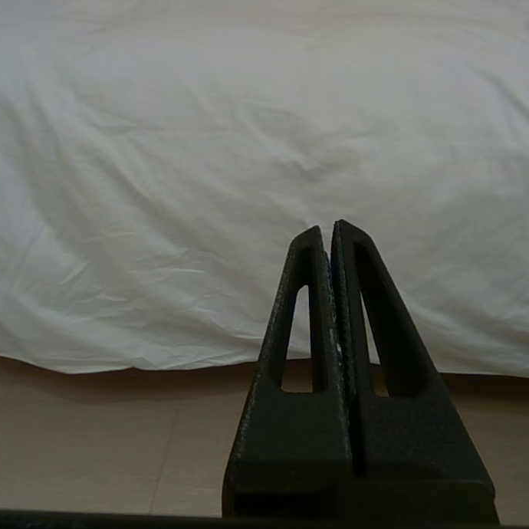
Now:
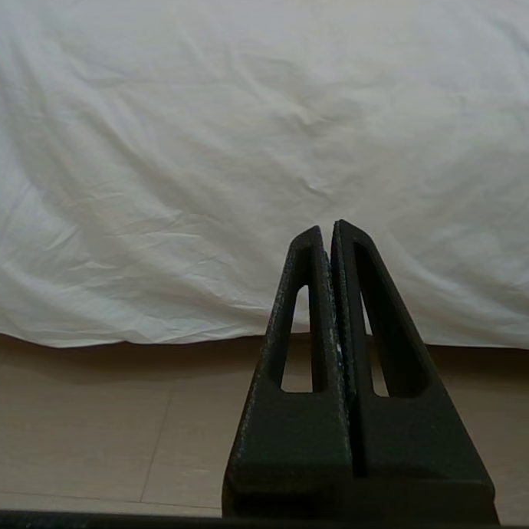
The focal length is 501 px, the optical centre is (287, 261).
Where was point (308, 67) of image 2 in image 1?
[307, 117]
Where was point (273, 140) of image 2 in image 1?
[274, 185]
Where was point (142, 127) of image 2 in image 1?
[152, 172]
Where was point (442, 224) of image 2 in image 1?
[434, 262]
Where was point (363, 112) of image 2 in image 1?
[358, 159]
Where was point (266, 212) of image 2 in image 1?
[268, 250]
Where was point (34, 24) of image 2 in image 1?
[50, 75]
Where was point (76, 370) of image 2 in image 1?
[84, 390]
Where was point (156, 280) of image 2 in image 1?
[163, 312]
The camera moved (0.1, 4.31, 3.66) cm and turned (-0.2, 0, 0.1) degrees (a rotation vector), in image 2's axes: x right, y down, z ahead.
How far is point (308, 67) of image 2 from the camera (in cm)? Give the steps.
Same point in image 1: (307, 117)
Lens distortion: small
With the camera's turn undone = (307, 117) rotated by (0.2, 0, -0.1) degrees = (307, 115)
Shift in y = 115 − 67 = 48 px
Pixels from centre = 115 − 261 = -146 px
Depth = (focal length × move down − pixels from centre × move ahead) ÷ shift = (501 × 4.31 − (-146) × 3.66) ÷ 48 = (2159.31 − (-534.36)) ÷ 48 = 2693.67 ÷ 48 = 56.1 cm
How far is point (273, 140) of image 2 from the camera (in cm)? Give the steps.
Same point in image 1: (274, 185)
Lens distortion: small
With the camera's turn undone = (274, 185) rotated by (0.2, 0, -0.1) degrees = (274, 183)
Shift in y = 183 − 140 = 43 px
Pixels from centre = 183 − 261 = -78 px
Depth = (focal length × move down − pixels from centre × move ahead) ÷ shift = (501 × 4.31 − (-78) × 3.66) ÷ 43 = (2159.31 − (-285.48)) ÷ 43 = 2444.79 ÷ 43 = 56.9 cm
